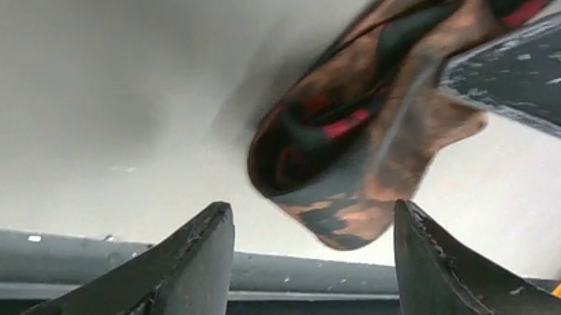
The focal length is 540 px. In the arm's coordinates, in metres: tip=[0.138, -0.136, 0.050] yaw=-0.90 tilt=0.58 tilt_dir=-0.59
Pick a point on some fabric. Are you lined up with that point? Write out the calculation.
Fabric: pixel (347, 145)
Going straight down, the gripper lands at: (273, 162)
Offset right in the image ≈ 0.021 m
Offset up in the image ≈ 0.004 m
Image right, in the arm's axes = (cos(yaw), sin(yaw)) = (cos(-0.90), sin(-0.90)) = (0.622, -0.783)
Image up, in the arm's axes = (-sin(yaw), cos(yaw)) = (0.783, 0.622)
Move = offset right × image right + offset up × image up = 0.021 × (0.622, -0.783) + 0.004 × (0.783, 0.622) = (0.016, -0.014) m
Target = tip + move = (0.138, -0.136) + (0.016, -0.014) = (0.154, -0.150) m
Distance to move = √(0.016² + (-0.014)²) = 0.021 m
Lined up (within 0.02 m)? 0.021 ≥ 0.02, so no
